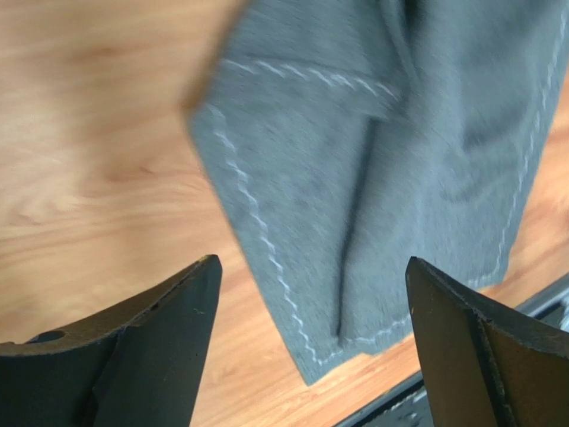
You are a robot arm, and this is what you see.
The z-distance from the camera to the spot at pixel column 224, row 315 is 31.8 cm.
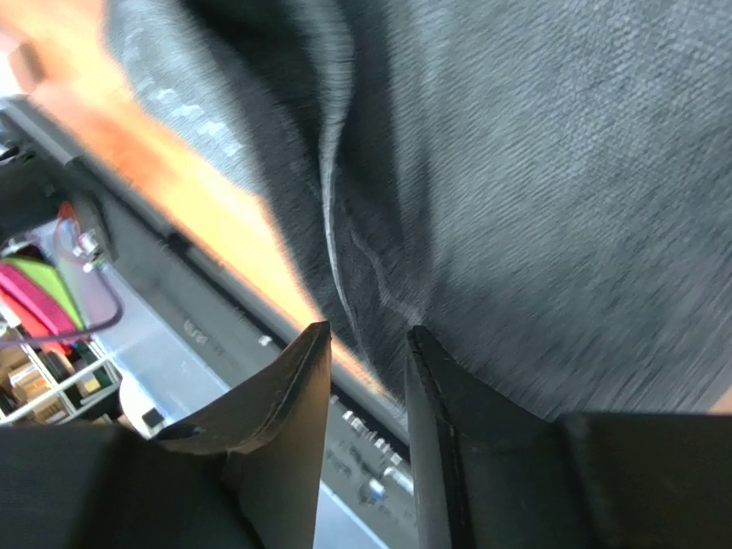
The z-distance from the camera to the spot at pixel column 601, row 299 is 10.5 cm.
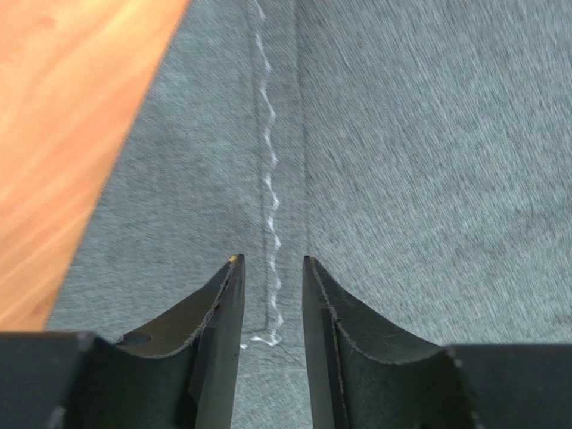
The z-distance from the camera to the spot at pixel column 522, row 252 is 22.4 cm.
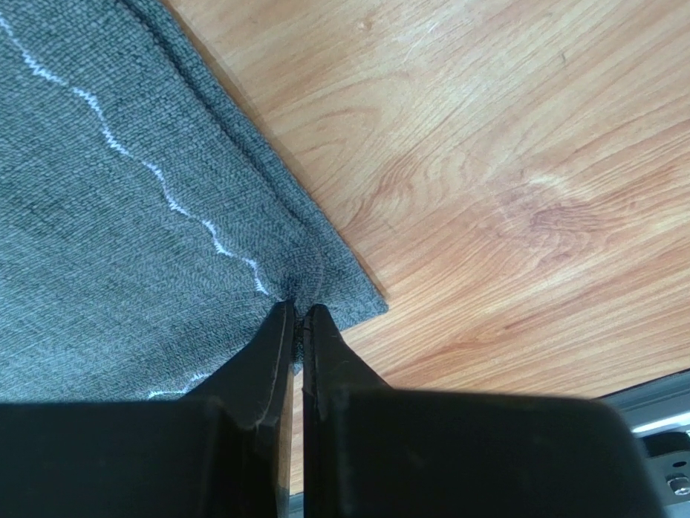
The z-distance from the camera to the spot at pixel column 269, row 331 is 11.5 cm.
